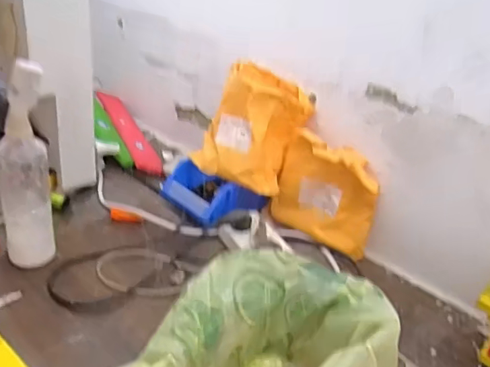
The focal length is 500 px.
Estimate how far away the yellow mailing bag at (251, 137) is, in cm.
83.8
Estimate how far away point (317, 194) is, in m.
0.776
